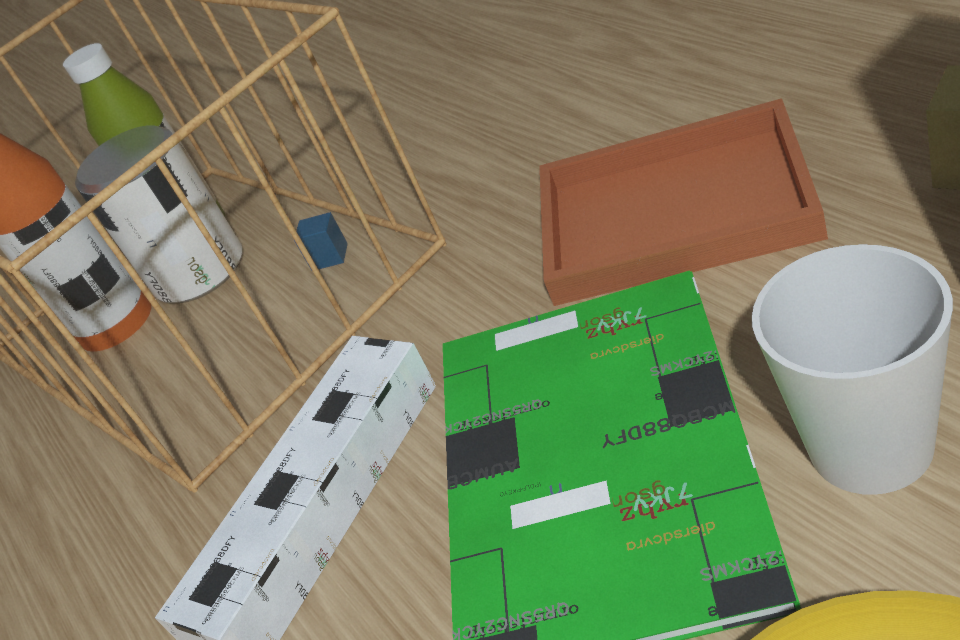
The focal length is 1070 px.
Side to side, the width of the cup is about 0.072 m.
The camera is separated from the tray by 0.662 m.
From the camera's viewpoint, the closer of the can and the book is the book.
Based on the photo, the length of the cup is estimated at 0.107 m.
